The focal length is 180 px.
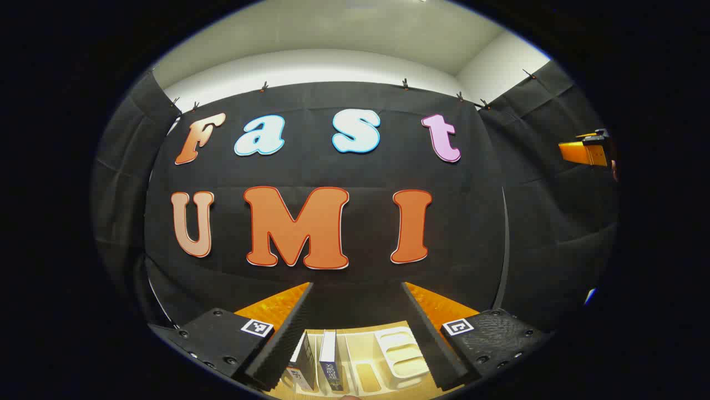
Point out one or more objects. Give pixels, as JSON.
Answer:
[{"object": "pale bookshelf rack", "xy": [402, 353]}, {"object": "blue-spined book", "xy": [331, 365]}, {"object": "light-covered book", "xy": [304, 362]}]

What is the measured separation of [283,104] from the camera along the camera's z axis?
64.6cm

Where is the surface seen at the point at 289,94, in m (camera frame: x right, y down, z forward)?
(-0.313, -0.603, 0.661)

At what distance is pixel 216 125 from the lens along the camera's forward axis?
589 millimetres

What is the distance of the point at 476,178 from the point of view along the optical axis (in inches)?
25.85

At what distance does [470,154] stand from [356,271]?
2.575 ft

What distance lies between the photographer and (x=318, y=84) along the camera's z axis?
705 mm

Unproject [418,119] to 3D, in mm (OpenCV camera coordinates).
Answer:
(299, -445, 701)

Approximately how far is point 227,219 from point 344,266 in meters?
0.468

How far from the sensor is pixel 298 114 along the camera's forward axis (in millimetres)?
627

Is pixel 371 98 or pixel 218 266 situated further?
pixel 371 98

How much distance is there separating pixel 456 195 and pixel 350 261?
0.506m

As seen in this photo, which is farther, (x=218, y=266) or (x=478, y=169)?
(x=478, y=169)

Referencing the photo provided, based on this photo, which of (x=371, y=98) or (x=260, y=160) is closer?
(x=260, y=160)

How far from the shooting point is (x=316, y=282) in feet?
1.847

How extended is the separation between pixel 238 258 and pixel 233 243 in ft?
0.215

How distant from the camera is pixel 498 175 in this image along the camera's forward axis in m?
0.684

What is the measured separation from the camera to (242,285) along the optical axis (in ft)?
1.695
